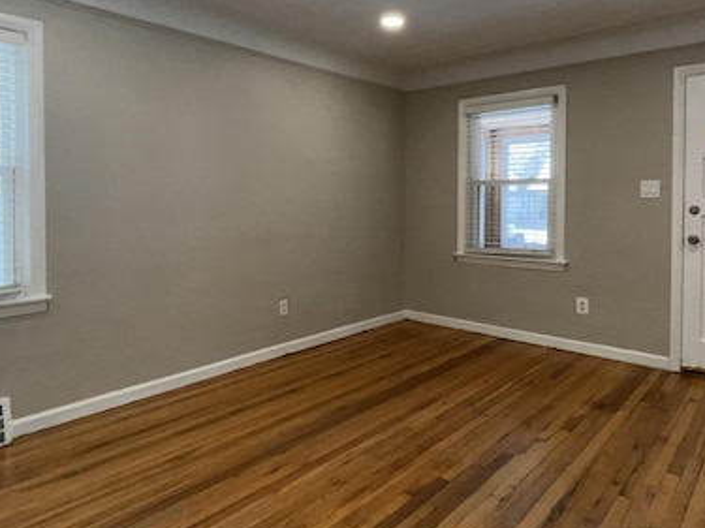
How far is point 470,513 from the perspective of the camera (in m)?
2.09

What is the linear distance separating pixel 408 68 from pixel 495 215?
1.61m

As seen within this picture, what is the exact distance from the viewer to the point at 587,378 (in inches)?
138

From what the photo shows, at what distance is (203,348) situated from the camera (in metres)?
3.63

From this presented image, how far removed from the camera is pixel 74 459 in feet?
8.61

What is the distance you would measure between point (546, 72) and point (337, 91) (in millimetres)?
1762

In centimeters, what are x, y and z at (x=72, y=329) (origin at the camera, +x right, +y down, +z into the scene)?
(-154, 34, 303)

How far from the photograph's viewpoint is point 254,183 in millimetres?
3799

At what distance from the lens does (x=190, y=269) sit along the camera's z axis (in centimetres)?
350

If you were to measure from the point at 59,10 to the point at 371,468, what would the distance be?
286cm

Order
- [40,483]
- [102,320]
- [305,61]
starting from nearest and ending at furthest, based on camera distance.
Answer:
[40,483]
[102,320]
[305,61]

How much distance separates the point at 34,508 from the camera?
2242 mm

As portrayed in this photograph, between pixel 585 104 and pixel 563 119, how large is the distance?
0.67 ft

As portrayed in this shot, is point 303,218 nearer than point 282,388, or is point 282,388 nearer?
point 282,388

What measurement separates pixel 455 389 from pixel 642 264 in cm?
171

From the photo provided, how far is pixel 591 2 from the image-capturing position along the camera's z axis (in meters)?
2.95

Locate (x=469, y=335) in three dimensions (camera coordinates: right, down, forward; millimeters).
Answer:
(1063, 615, 4616)

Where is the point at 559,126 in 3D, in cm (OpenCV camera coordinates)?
(169, -113, 395)

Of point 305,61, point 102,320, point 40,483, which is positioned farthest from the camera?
point 305,61

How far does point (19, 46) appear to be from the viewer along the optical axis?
2.67 metres

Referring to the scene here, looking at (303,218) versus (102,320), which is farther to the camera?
(303,218)

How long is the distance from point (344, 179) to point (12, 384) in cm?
269

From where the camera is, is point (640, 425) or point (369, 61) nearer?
point (640, 425)
